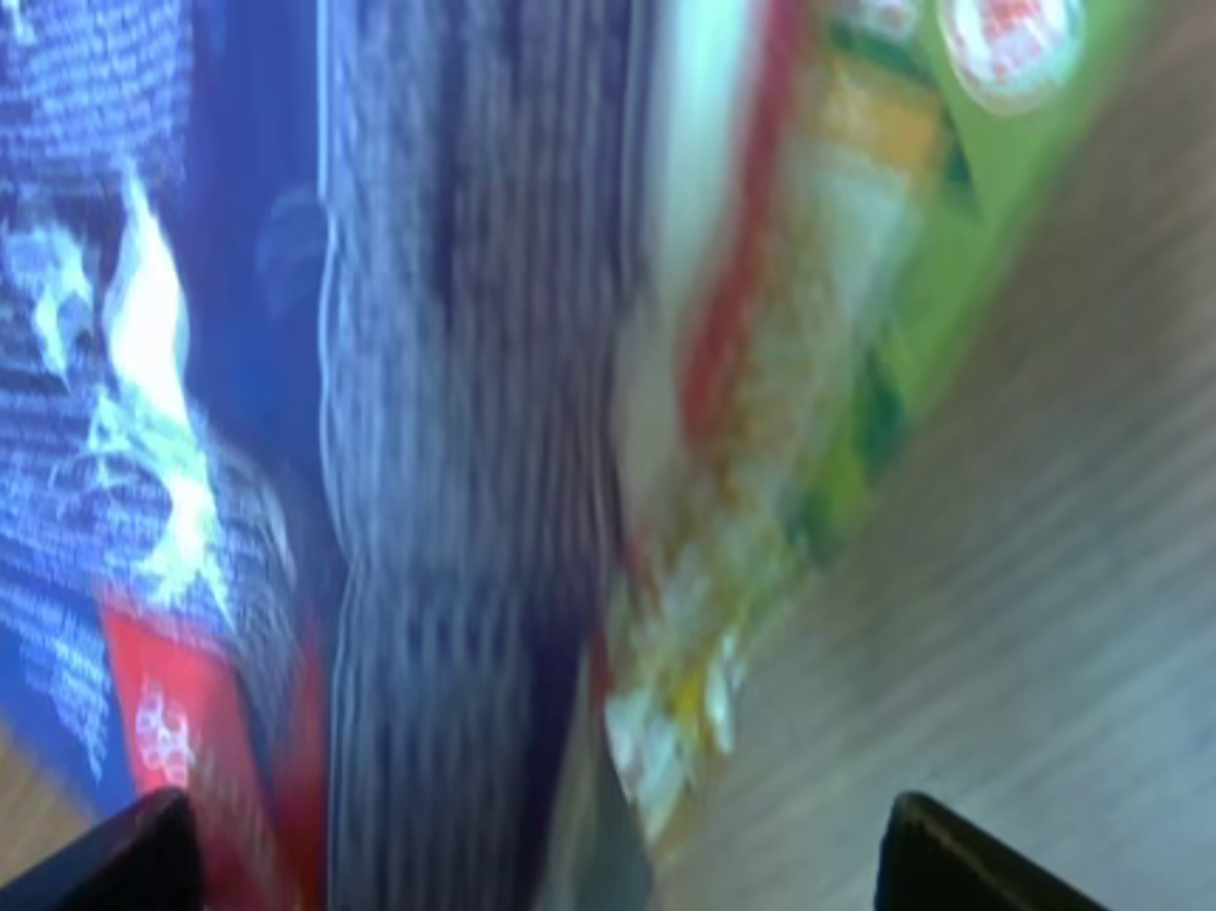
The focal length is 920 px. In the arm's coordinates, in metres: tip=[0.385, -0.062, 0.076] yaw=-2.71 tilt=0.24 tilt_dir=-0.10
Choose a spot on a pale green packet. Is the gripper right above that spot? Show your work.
Pale green packet: at (943, 89)
Spot straight below the gripper: (628, 564)
Error right in the picture ≈ 0.037 m
Error up in the picture ≈ 0.075 m
Picture right, in the arm's axes = (cos(yaw), sin(yaw)) = (cos(-2.71), sin(-2.71)) = (-0.908, -0.418)
Picture up, in the arm's axes = (-sin(yaw), cos(yaw)) = (0.418, -0.908)
Move = error right × picture right + error up × picture up = 0.037 × (-0.908, -0.418) + 0.075 × (0.418, -0.908) = (-0.002, -0.084) m
Target = tip + move = (0.385, -0.062) + (-0.002, -0.084) = (0.383, -0.146) m
Distance to move = √((-0.002)² + (-0.084)²) = 0.084 m
Lined up (within 0.02 m)? 0.084 ≥ 0.02, so no
